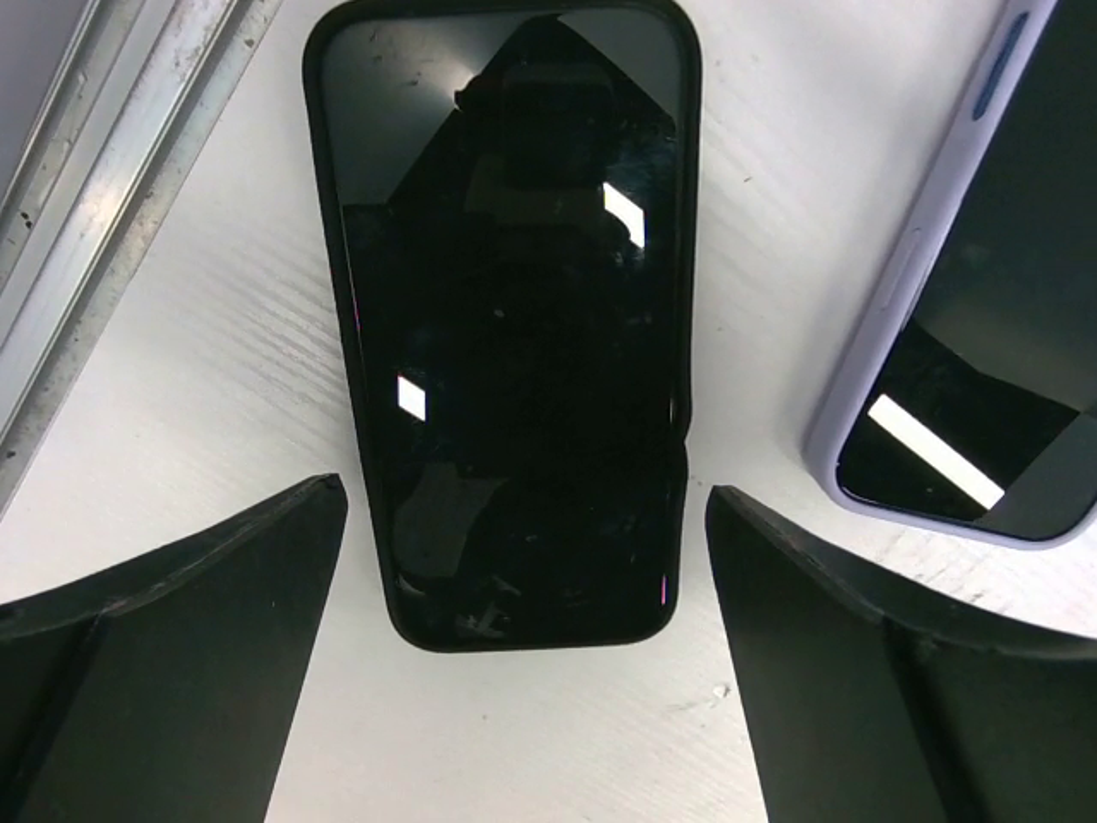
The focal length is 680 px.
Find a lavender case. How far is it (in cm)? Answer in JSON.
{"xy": [986, 395], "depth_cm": 15.2}
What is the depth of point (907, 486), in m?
0.161
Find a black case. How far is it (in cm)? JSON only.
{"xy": [511, 326], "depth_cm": 14.5}
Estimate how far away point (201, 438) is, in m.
0.165
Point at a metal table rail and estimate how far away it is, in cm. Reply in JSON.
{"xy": [103, 189], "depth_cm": 14.5}
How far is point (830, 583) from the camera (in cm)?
8.9
